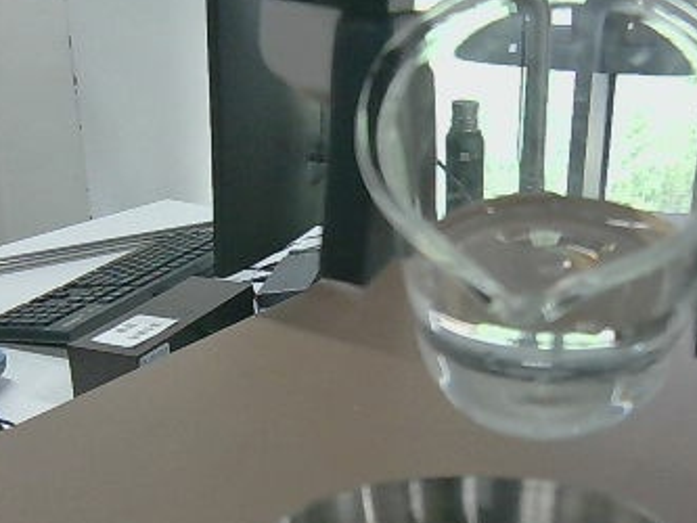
Q1. What's the depth to point 61,245?
(A) 91.8 in (B) 57.6 in
A1. (B) 57.6 in

Q2. What's the depth to point 13,44?
(A) 195.8 in (B) 92.4 in
A2. (B) 92.4 in

Q3. What's the depth to point 306,365?
(A) 59.1 in (B) 16.6 in (C) 31.3 in
A3. (C) 31.3 in

